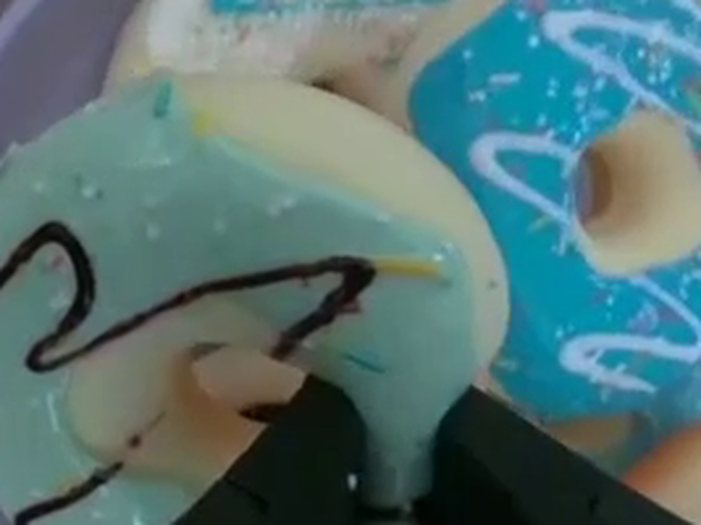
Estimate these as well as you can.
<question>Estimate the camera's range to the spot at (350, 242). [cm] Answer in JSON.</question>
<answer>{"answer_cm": 9.2}</answer>
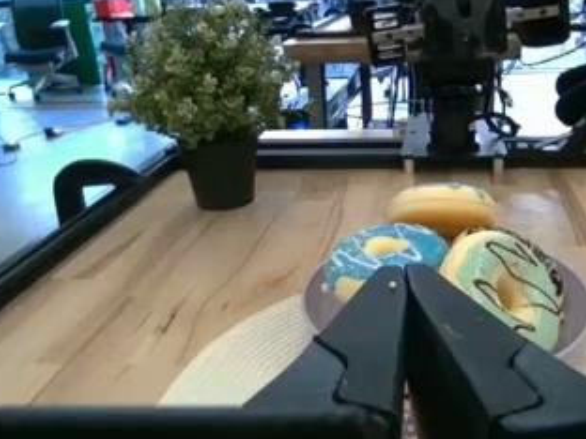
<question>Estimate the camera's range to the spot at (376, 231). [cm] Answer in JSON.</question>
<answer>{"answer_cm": 42.7}</answer>
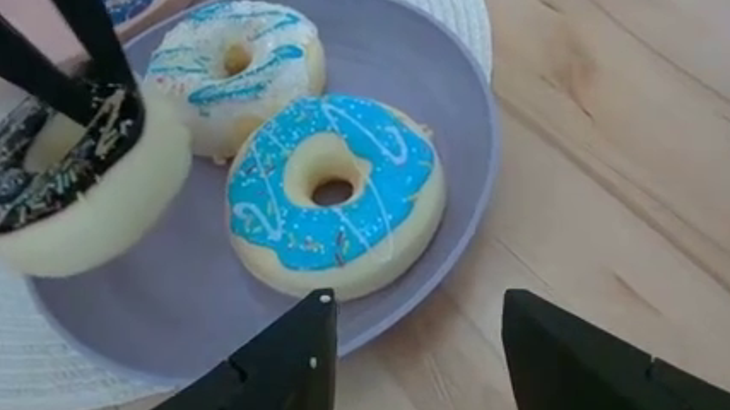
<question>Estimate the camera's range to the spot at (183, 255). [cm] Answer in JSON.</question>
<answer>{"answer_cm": 22.5}</answer>
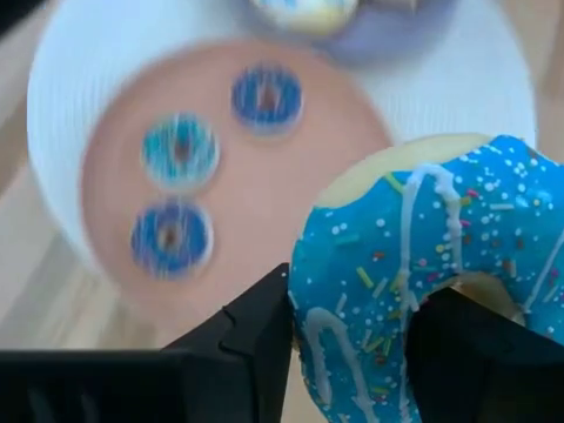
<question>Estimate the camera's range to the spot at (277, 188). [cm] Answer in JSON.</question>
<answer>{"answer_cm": 25.4}</answer>
